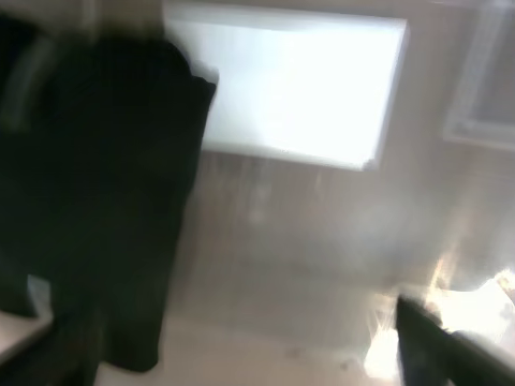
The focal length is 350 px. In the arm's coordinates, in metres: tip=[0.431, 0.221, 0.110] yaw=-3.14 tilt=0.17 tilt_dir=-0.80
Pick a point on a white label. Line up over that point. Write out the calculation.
White label: pixel (285, 91)
Where the gripper would land: (258, 191)
Offset right in the image ≈ 0.013 m
Offset up in the image ≈ 0.057 m
Image right, in the arm's axes = (cos(yaw), sin(yaw)) = (cos(-3.14), sin(-3.14)) = (-1.000, -0.002)
Image up, in the arm's axes = (-sin(yaw), cos(yaw)) = (0.002, -1.000)
Move = offset right × image right + offset up × image up = 0.013 × (-1.000, -0.002) + 0.057 × (0.002, -1.000) = (-0.013, -0.057) m
New position = tip + move = (0.431, 0.221) + (-0.013, -0.057) = (0.418, 0.164) m
Length of the move = √((-0.013)² + (-0.057)²) = 0.058 m
Lined up before the move (within 0.02 m)? 0.058 ≥ 0.02, so no
